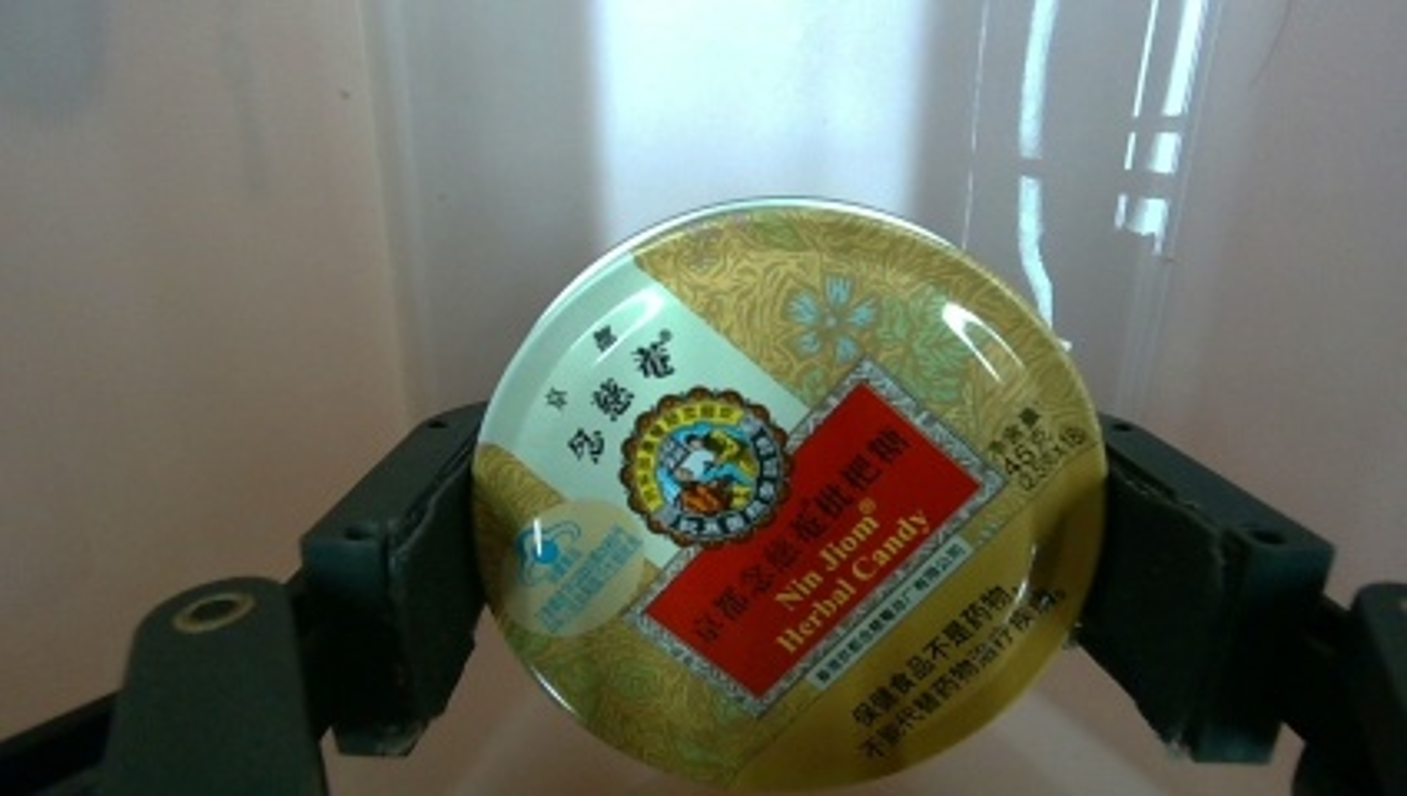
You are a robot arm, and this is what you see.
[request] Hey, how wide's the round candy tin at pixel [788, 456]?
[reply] approx. 63mm
